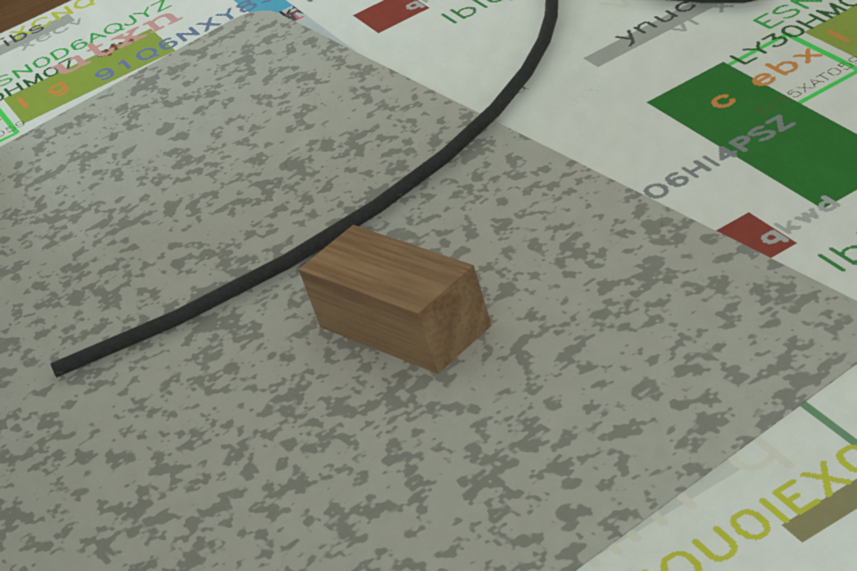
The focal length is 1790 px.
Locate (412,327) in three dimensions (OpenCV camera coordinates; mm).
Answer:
(-5, 12, 526)

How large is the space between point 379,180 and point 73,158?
0.142 m

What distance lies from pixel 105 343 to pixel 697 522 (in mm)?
218

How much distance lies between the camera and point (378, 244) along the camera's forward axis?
55.3 cm

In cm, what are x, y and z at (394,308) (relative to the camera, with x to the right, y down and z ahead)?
(-1.0, 0.7, 52.6)

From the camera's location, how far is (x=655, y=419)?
1.609 feet

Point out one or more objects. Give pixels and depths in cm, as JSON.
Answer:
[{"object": "block", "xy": [396, 297], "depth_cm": 52.8}]

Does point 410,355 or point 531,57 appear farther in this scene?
point 531,57

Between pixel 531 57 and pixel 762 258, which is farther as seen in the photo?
pixel 531 57

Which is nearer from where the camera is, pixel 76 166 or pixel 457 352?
pixel 457 352

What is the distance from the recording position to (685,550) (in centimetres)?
44.9

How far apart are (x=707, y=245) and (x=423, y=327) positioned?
9.4 cm

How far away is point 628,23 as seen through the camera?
0.672m

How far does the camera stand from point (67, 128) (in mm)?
722

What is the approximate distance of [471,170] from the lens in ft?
2.025

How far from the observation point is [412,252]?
1.785ft

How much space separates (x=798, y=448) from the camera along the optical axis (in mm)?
468
